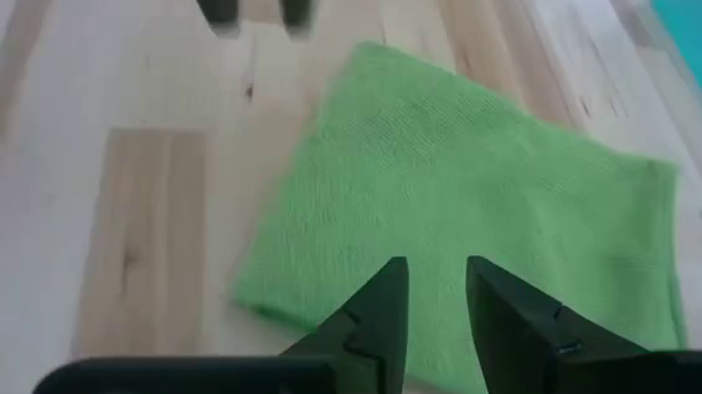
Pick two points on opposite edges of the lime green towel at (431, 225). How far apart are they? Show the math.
Physical span ≈ 21.9 cm
Edge pixels: (292, 166), (682, 331)
Span in the image = √((682 - 292)² + (331 - 166)²) = 423 px
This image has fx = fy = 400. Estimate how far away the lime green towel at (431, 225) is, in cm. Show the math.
Depth = focal length · physical span / span in the image = 400 · 21.9 / 423 = 20.7 cm
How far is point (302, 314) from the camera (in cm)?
15.6
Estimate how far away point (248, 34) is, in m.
0.213
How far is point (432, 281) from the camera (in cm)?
17.6
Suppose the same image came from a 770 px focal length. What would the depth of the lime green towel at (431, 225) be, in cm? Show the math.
Depth = focal length · physical span / span in the image = 770 · 21.9 / 423 = 39.9 cm
